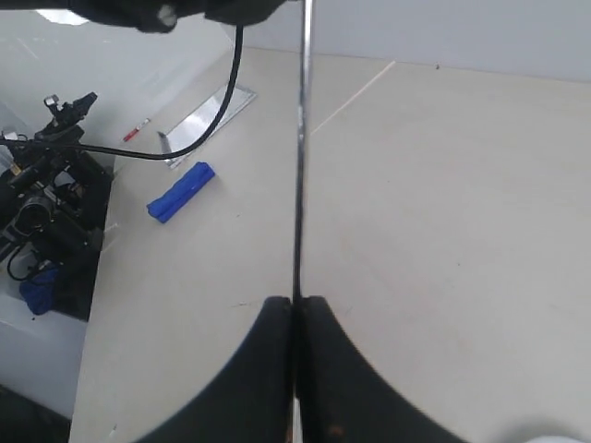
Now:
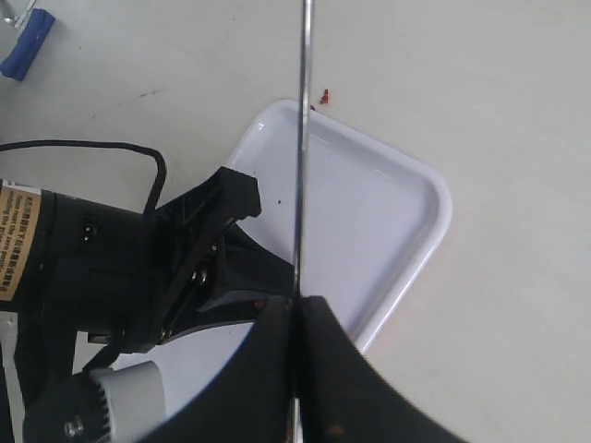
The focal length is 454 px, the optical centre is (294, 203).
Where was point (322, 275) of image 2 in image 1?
out of view
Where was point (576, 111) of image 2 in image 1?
out of view
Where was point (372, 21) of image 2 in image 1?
out of view
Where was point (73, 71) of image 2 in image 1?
[224, 238]
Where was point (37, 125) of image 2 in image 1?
[169, 282]
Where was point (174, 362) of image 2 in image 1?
out of view
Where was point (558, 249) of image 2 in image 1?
out of view
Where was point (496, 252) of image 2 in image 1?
out of view
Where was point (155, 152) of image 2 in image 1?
hidden
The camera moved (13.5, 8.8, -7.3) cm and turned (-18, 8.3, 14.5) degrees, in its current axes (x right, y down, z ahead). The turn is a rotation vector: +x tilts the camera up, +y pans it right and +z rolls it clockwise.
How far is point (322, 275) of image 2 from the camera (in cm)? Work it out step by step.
Match in image 1: out of view, so can't triangulate
Depth by eye ≈ 28.4 cm
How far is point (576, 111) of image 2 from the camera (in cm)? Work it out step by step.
Match in image 1: out of view, so can't triangulate
Depth by eye ≈ 22.8 cm
